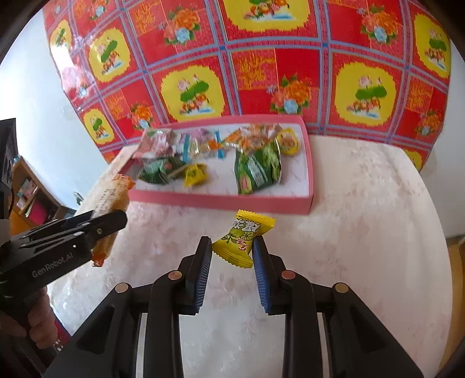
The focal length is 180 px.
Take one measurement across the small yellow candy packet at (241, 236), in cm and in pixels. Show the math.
True span ≈ 4.0 cm
Edges: (228, 262), (254, 213)
Apparent span = sqrt((254 - 228)^2 + (262 - 213)^2) = 55 px
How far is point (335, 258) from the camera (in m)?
0.143
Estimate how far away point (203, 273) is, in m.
0.084
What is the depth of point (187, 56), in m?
0.212
